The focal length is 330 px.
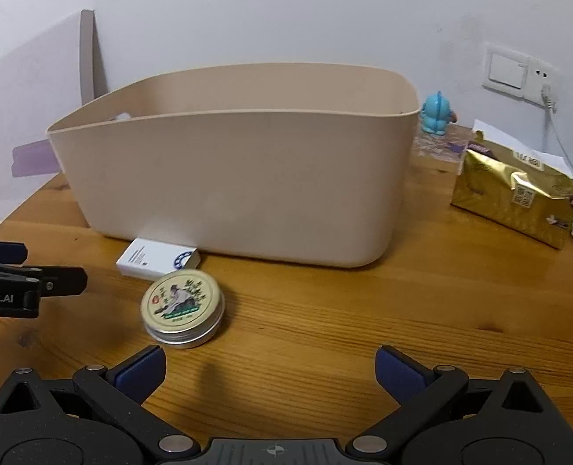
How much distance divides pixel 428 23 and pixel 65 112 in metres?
0.76

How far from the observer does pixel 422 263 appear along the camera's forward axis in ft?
0.79

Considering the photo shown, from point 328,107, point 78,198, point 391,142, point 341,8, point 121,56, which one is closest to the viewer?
point 391,142

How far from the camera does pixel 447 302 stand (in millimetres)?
209

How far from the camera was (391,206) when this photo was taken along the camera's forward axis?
20.2 cm

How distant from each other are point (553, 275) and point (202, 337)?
29.8cm

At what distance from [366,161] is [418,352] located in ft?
0.38

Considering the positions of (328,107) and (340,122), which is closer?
(340,122)

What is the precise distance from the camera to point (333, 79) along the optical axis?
32.4 centimetres

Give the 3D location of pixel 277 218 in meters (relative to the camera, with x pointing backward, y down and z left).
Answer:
(-0.208, -0.009, 0.006)

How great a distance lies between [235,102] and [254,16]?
287mm

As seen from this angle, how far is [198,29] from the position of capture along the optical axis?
54.1 cm

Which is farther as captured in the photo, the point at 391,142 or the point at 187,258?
the point at 187,258

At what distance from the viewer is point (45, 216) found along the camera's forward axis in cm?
33.4

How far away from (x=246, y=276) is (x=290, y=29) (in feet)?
1.61

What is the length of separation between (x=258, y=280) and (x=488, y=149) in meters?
0.25

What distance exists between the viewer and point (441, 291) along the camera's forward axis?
8.57 inches

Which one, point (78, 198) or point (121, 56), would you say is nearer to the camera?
point (78, 198)

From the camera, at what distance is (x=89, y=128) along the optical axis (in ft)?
0.62

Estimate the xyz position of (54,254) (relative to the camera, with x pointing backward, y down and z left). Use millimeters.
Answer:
(-271, 15, 233)

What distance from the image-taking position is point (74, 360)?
6.89 inches

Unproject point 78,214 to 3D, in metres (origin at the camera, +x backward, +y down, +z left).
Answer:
(-0.330, -0.028, 0.243)

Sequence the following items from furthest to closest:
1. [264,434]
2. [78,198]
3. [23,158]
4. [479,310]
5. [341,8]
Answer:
1. [23,158]
2. [341,8]
3. [78,198]
4. [479,310]
5. [264,434]
